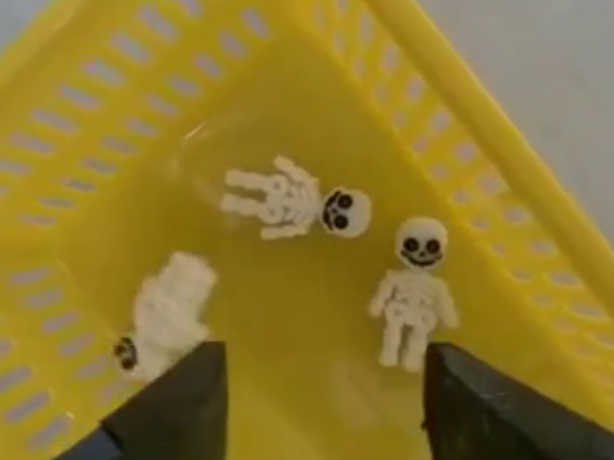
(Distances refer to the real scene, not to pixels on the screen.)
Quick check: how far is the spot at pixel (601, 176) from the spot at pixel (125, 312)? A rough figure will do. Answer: 0.12 metres
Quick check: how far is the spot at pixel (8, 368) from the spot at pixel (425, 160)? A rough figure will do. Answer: 0.10 metres
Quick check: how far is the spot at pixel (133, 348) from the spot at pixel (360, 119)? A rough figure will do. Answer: 0.08 metres
